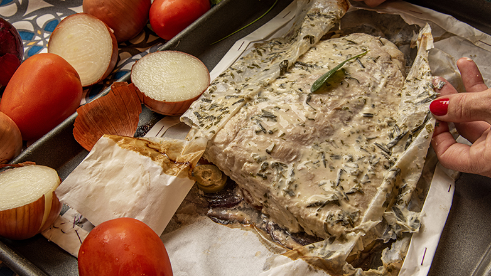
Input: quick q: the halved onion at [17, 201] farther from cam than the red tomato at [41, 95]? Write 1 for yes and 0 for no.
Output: 0
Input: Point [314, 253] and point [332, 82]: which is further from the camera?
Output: point [332, 82]
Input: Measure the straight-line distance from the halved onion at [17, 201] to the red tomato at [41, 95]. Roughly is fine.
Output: approximately 10 cm
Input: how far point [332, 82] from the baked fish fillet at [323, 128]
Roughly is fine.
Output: approximately 5 cm
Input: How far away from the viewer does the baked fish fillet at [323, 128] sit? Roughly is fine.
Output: approximately 39 cm
